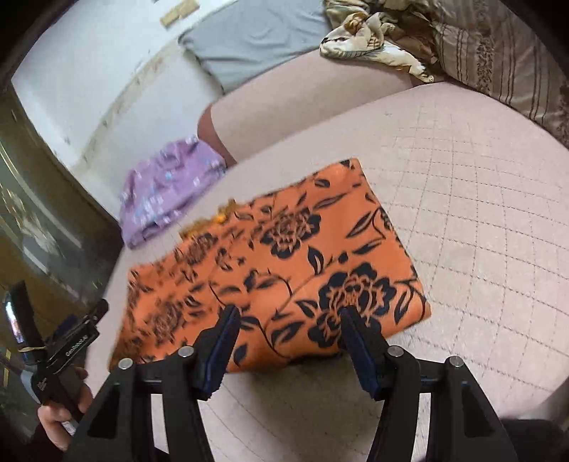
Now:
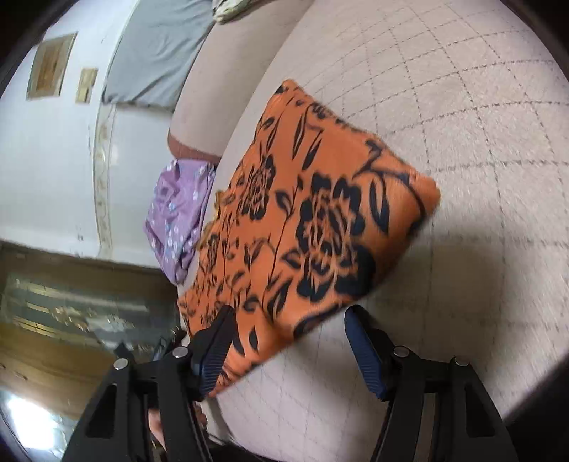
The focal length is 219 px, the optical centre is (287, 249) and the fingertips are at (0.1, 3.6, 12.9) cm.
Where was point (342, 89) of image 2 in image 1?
[392, 199]
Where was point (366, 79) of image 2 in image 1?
[414, 205]
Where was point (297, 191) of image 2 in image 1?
[335, 261]
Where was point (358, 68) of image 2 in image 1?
[412, 192]
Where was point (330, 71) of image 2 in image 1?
[387, 174]
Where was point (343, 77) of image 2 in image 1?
[397, 189]
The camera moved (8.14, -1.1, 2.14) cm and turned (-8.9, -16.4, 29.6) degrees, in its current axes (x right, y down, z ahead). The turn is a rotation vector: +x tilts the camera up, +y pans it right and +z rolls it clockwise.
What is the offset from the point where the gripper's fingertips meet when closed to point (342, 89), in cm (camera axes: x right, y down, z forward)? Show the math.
Same point in image 1: (392, 199)
Lens distortion: significant, but it mostly cancels in the depth
Without the rotation = (392, 199) rotated by (8.9, 16.4, -29.6) degrees = (430, 71)
Shift in x = 430 - 342 = 88 px
Pixels from centre = 430 - 287 = 143 px
Depth = (focal length * move right - pixels from centre * move ahead) / shift = (219 * 8.14 - 143 * 2.14) / 88 = (1782.66 - 306.02) / 88 = 1476.64 / 88 = 16.8 cm
Right of the camera ~ 5.4 cm
Down from the camera ~ -15.8 cm
From the fingertips = (right, down, depth) - fingertips = (5.4, -15.8, 16.8) - (0.1, 3.6, 12.9) = (5.3, -19.4, 3.9) cm
Between the fingers? no
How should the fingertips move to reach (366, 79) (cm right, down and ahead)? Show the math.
Same point in image 1: (414, 205)
Lens distortion: significant, but it mostly cancels in the depth
Without the rotation = (414, 205) rotated by (8.9, 16.4, -29.6) degrees = (464, 58)
Shift in x = 464 - 366 = 98 px
Pixels from centre = 464 - 287 = 177 px
Depth = (focal length * move right - pixels from centre * move ahead) / shift = (219 * 8.14 - 177 * 2.14) / 98 = (1782.66 - 378.78) / 98 = 1403.88 / 98 = 14.3 cm
Right of the camera ~ 7.1 cm
Down from the camera ~ -15.4 cm
From the fingertips = (right, down, depth) - fingertips = (7.1, -15.4, 14.3) - (0.1, 3.6, 12.9) = (7.0, -19.0, 1.4) cm
Between the fingers? no
